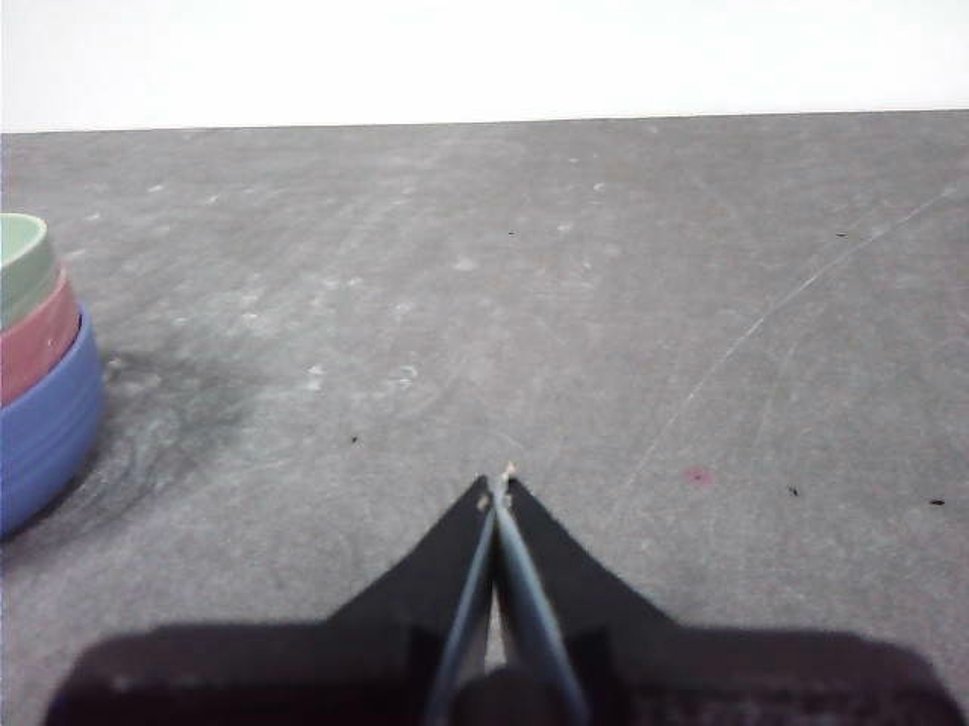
Would the blue bowl at [49, 427] have to move leftward in the picture to reach its centre? Answer: No
Would the part of the green bowl at [28, 273] be in the half of this photo touching the neighbouring image if the neighbour went on the left? Answer: Yes
